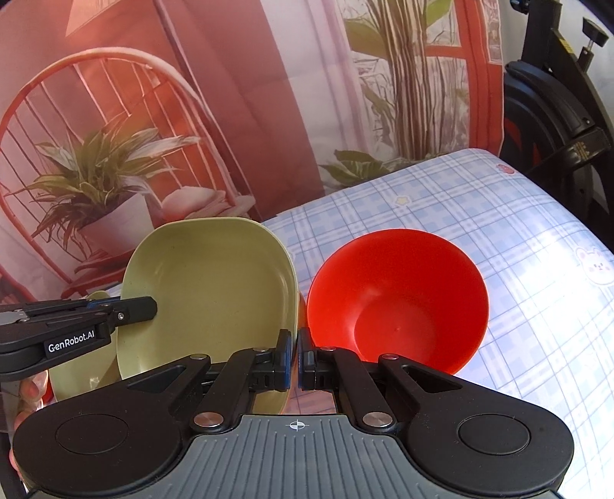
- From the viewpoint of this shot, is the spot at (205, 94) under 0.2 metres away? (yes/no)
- No.
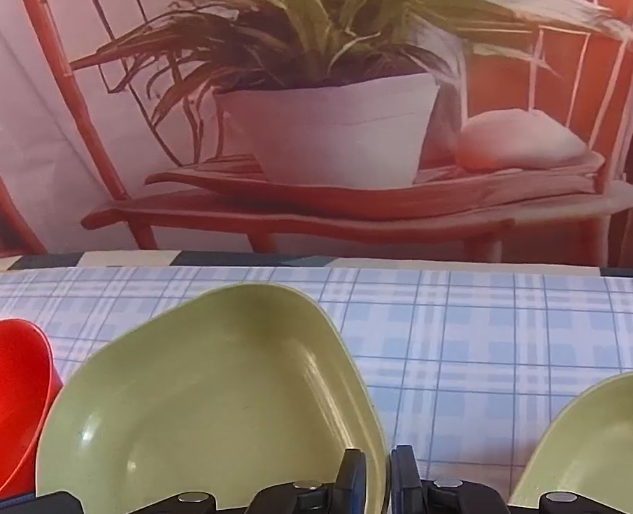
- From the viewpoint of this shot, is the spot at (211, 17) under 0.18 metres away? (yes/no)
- No.
